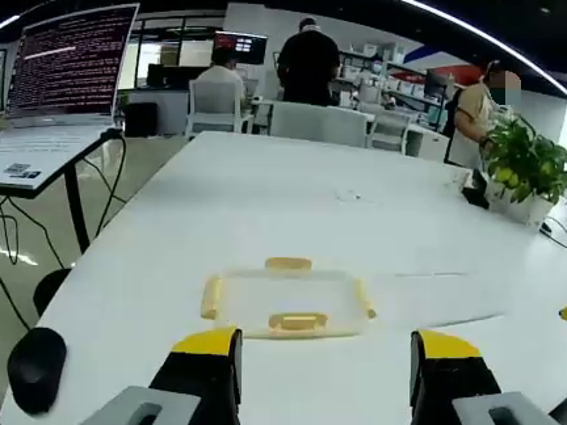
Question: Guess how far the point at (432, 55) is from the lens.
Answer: approx. 4.87 m

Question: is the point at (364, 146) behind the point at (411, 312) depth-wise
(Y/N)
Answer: Y

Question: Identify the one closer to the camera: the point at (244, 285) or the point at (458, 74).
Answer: the point at (244, 285)

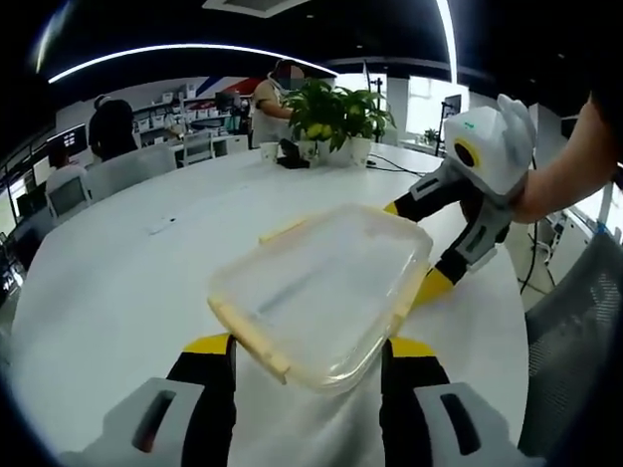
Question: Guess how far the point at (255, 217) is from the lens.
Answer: approx. 0.36 m

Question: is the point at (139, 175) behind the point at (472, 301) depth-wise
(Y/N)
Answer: Y

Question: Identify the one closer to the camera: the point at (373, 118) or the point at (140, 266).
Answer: the point at (140, 266)

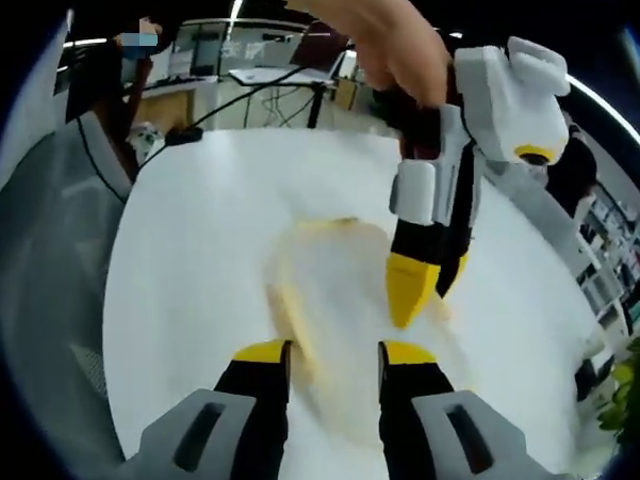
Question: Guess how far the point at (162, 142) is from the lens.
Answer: approx. 0.42 m

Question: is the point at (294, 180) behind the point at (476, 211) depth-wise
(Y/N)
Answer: Y

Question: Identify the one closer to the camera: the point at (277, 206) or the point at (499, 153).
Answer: the point at (499, 153)

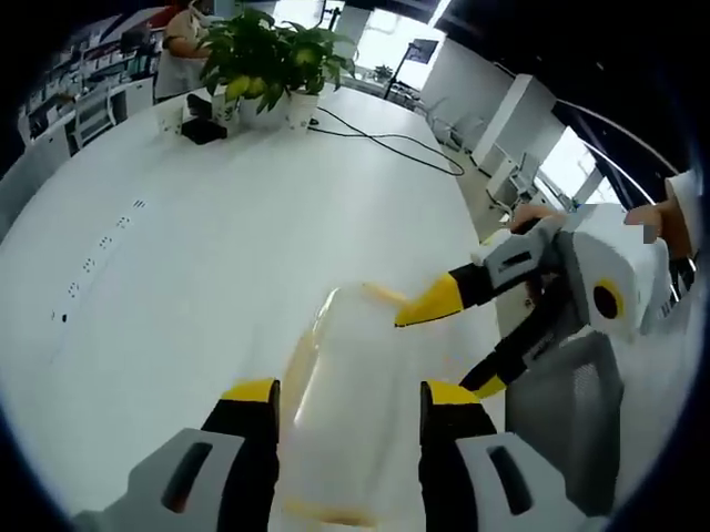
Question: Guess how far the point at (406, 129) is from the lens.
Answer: approx. 0.86 m

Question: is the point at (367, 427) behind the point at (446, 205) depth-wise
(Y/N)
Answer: N

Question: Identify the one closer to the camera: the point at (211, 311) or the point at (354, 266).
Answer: the point at (211, 311)

